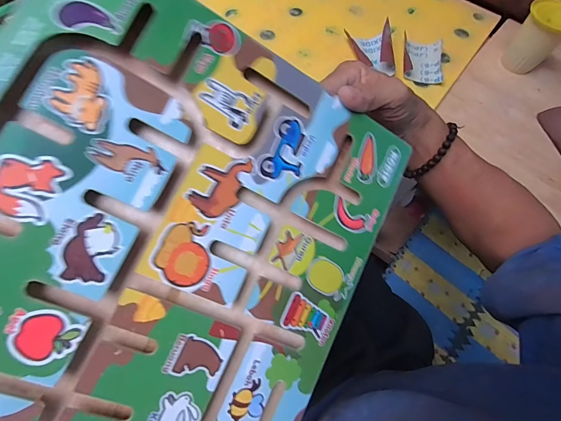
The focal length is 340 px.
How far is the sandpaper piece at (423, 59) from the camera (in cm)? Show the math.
Opposite edges: (405, 33), (441, 83)
Physical size ≈ 10.7 cm
Size in the image = √((441 − 405)² + (83 − 33)²) = 62 px
Depth = focal length × physical size ÷ size in the image = 340 × 10.7 ÷ 62 = 58.7 cm
